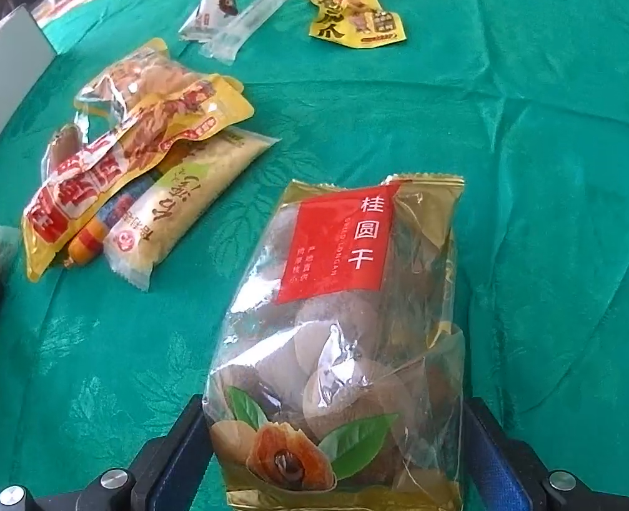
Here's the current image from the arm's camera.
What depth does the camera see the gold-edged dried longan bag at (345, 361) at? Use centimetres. roughly 9 cm
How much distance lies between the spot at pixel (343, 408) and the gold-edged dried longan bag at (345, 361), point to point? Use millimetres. roughly 11 mm
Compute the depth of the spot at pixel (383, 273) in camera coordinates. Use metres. roughly 0.10 m
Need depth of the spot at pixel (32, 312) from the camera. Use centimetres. roughly 19 cm
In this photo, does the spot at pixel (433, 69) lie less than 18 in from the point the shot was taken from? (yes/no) yes
